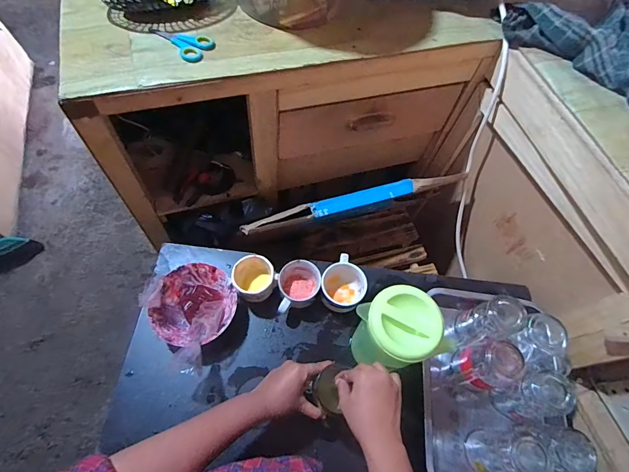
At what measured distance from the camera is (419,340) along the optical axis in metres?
0.512

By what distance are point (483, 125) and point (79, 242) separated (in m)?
1.659

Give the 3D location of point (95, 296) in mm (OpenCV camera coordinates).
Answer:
(-920, 253, 1493)

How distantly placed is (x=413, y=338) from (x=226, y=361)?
13.84 inches

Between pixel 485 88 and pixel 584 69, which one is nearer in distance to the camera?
pixel 584 69

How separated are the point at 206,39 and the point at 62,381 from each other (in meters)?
1.405

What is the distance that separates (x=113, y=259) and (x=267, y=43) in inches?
51.12

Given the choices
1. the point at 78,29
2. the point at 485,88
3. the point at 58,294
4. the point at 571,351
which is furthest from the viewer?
the point at 58,294

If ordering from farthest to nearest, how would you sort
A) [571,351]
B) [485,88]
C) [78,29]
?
[485,88], [571,351], [78,29]

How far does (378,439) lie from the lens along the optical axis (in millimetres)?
440

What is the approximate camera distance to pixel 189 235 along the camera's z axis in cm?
94.6

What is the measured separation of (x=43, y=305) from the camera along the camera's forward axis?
1477 millimetres

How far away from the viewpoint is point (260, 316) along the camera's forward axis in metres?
0.707

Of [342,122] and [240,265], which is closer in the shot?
[240,265]

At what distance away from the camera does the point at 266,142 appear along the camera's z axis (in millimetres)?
739

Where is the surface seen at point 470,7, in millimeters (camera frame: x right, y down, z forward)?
(331, -486, 774)

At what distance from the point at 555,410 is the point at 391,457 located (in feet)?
1.055

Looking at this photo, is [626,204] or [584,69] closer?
[626,204]

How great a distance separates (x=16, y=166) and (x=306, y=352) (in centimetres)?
185.3

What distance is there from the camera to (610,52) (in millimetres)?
633

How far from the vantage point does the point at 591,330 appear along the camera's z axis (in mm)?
670

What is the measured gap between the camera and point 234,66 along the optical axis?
1.966 feet

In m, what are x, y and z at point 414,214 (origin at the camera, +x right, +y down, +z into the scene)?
(0.306, -0.066, 1.106)
